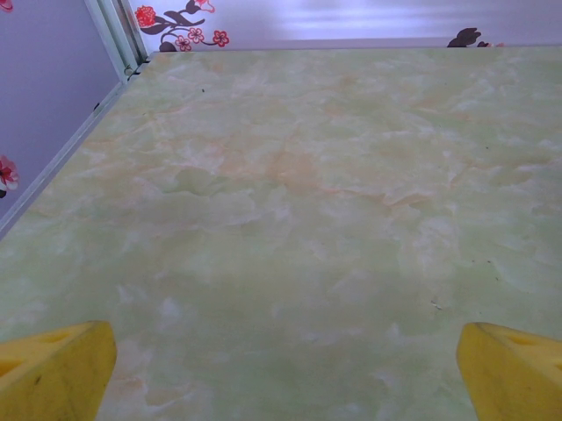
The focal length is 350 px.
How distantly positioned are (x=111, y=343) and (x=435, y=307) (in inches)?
5.82

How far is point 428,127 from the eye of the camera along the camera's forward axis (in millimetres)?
270

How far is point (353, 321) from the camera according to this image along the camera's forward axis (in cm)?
17.1

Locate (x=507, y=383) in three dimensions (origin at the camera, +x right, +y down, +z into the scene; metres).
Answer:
(0.049, 0.038, 0.074)

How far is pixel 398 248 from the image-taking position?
19.7 cm

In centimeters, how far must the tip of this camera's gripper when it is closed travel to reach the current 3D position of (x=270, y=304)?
8.8

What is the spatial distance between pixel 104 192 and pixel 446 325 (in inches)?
9.21

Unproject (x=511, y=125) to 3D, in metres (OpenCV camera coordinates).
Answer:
(0.178, -0.065, 0.263)

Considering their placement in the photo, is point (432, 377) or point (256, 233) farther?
point (256, 233)

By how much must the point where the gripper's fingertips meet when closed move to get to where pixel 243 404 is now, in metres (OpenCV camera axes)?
(-0.017, 0.056, 0.055)

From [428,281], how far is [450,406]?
0.059m

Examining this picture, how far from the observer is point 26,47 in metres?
0.314

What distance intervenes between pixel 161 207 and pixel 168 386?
0.117 metres

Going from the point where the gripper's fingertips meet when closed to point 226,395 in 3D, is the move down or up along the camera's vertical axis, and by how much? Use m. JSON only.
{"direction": "down", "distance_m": 0.053}

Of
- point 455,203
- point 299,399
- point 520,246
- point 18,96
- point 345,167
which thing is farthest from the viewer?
point 18,96

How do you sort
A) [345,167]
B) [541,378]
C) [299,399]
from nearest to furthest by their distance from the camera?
[541,378] < [299,399] < [345,167]

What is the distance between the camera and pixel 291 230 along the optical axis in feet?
0.697

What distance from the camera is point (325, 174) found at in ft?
0.798

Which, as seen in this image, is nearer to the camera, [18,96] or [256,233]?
[256,233]

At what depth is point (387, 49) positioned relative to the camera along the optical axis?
363mm

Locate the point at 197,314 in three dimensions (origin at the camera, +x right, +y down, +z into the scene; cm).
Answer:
(-4.4, 5.5, 18.0)

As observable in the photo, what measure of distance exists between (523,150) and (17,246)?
1.151 ft

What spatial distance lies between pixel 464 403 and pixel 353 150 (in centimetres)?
17.2

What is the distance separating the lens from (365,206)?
22.0 cm

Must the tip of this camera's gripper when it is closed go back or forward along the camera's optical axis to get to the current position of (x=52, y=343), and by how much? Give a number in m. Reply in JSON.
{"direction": "back", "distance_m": 0.019}

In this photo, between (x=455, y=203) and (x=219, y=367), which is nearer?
(x=219, y=367)

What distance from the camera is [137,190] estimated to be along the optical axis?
0.247 meters
